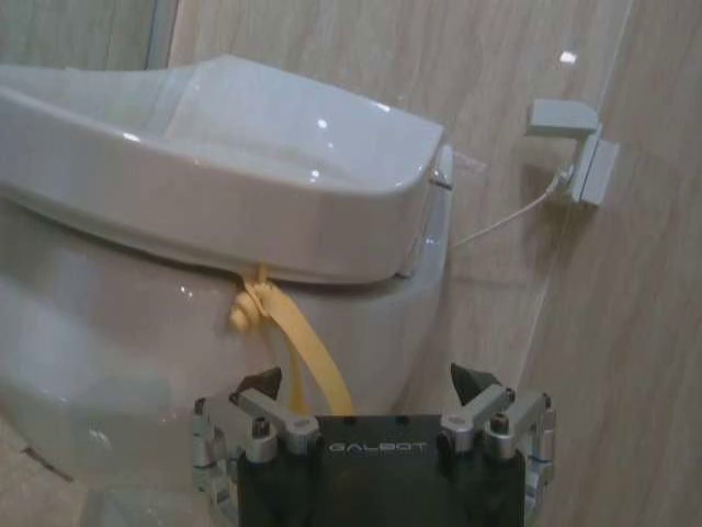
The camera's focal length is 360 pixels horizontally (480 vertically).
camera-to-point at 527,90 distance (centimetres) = 67
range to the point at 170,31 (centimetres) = 83
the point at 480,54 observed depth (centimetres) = 69
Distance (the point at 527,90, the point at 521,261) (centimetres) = 24
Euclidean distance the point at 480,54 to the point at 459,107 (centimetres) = 8
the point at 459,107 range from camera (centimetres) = 70
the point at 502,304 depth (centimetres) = 69
